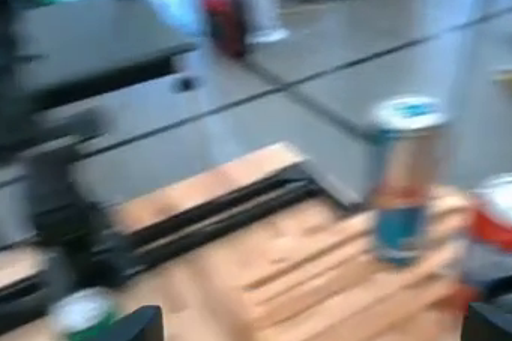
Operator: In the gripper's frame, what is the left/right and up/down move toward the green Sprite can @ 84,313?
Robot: left by 0.200 meters, down by 0.183 meters
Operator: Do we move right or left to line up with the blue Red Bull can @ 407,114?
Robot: right
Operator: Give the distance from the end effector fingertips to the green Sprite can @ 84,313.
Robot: approx. 0.431 meters
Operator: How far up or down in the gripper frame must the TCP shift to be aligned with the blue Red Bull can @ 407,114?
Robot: up by 0.017 meters
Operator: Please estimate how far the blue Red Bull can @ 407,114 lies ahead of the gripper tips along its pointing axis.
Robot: approx. 0.268 meters
